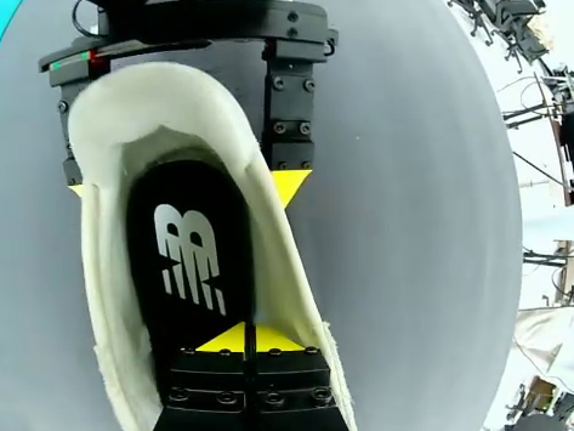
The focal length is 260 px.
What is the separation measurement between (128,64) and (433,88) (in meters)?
0.290

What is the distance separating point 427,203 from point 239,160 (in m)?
0.190

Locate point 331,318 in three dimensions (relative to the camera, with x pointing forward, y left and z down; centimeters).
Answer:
(17.3, -3.4, 7.4)

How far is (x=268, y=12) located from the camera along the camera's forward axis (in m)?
0.077

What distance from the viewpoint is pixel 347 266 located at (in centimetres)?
17.8

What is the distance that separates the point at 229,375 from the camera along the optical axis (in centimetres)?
6.8

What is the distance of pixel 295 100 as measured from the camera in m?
0.106

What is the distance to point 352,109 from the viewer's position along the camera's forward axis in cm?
18.8

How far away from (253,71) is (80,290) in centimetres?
20.3

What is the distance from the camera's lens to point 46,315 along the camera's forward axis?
0.118 m

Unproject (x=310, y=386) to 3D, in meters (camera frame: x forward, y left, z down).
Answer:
(0.071, -0.010, 0.056)

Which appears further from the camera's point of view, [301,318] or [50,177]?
[50,177]

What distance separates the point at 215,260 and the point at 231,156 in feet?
0.196

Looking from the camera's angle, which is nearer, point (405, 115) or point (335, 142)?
point (335, 142)

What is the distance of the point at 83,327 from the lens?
12.7 centimetres

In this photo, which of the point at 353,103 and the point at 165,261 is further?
the point at 353,103

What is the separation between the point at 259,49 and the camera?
6.77 inches

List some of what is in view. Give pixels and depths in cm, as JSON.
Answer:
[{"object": "black foam insole", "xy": [186, 264], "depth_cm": 11.0}]
